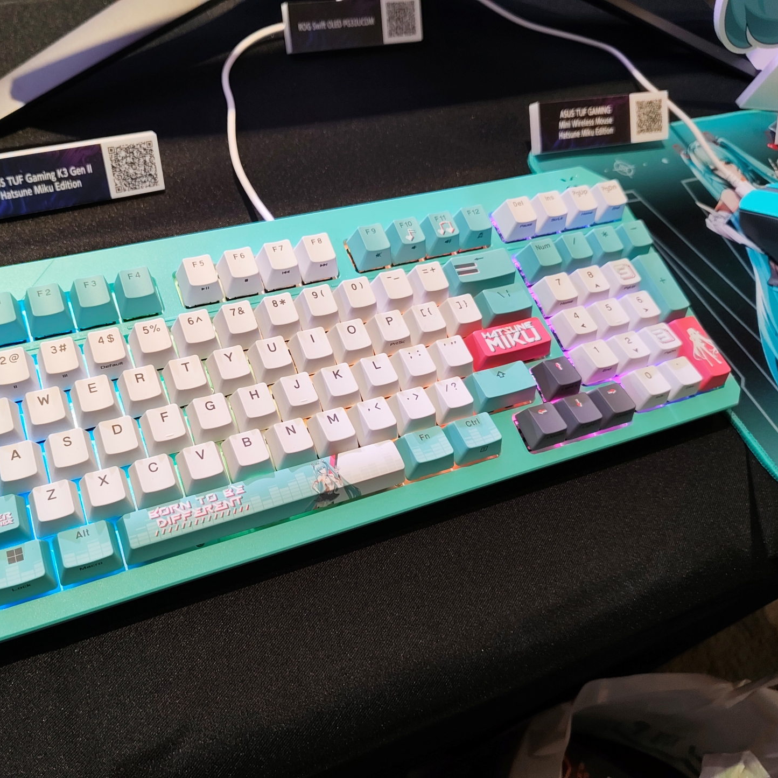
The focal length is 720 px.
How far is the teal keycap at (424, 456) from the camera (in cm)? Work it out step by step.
Opposite edges: (402, 459), (450, 444)
Actual span ≈ 2.1 cm
Span in pixels = √((450 - 402)² + (459 - 444)²) = 50 px
Distance = focal length × actual span / span in pixels = 720 × 2.1 / 50 = 30.2 cm
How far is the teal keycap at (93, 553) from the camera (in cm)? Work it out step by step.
Opposite edges: (57, 563), (118, 546)
Actual span ≈ 2.3 cm
Span in pixels = √((118 - 57)² + (563 - 546)²) = 63 px
Distance = focal length × actual span / span in pixels = 720 × 2.3 / 63 = 26.3 cm
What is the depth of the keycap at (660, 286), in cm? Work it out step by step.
Opposite edges: (639, 255), (679, 317)
Actual span ≈ 3.8 cm
Span in pixels = √((679 - 639)² + (317 - 255)²) = 74 px
Distance = focal length × actual span / span in pixels = 720 × 3.8 / 74 = 37.0 cm
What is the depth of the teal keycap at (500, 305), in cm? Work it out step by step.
Opposite edges: (479, 310), (531, 298)
Actual span ≈ 2.5 cm
Span in pixels = √((531 - 479)² + (310 - 298)²) = 53 px
Distance = focal length × actual span / span in pixels = 720 × 2.5 / 53 = 34.0 cm
